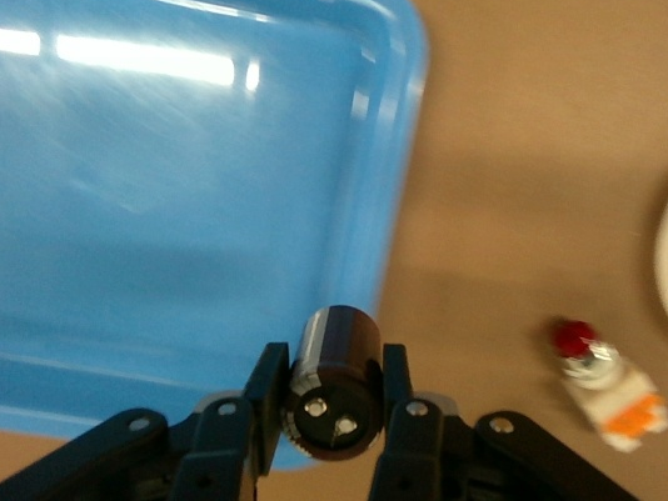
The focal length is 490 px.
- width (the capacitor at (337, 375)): 2.6 centimeters
